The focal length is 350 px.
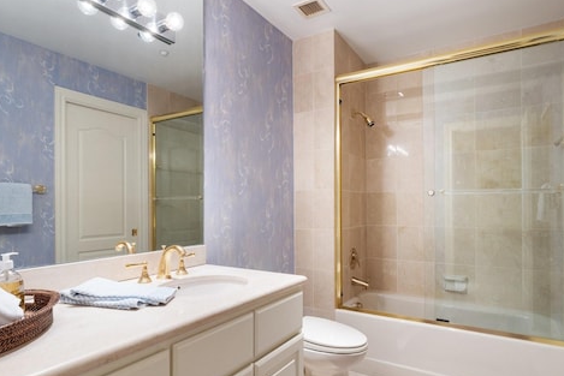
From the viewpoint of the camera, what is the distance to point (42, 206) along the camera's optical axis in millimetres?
1184

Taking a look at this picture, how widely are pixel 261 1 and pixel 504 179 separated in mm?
1939

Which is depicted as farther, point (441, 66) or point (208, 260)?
point (441, 66)

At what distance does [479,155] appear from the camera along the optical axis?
8.07ft

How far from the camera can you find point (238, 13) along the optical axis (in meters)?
2.13

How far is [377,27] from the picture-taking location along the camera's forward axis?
8.34 feet

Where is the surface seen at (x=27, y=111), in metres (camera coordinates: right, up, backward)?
(-0.85, 0.25, -1.15)

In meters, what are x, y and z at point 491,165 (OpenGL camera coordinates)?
(1.42, 0.15, -2.42)

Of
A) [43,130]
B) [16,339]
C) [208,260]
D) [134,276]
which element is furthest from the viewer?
[208,260]

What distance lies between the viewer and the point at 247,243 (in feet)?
6.88

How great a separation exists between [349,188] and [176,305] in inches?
73.3

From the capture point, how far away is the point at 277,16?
7.65 feet

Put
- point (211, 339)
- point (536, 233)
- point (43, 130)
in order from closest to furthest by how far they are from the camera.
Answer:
point (211, 339)
point (43, 130)
point (536, 233)

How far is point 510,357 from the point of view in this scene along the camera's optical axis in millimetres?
1872

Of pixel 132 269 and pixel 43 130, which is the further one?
pixel 132 269

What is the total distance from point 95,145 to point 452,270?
7.77ft

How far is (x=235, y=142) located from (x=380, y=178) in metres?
1.48

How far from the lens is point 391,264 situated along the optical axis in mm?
2906

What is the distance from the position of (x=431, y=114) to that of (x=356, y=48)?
0.81 meters

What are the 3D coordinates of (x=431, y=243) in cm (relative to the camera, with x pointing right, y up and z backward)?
(116, -44, -273)

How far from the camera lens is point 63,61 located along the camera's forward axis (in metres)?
1.27

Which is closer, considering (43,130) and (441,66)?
(43,130)

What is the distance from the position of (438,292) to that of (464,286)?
0.18m
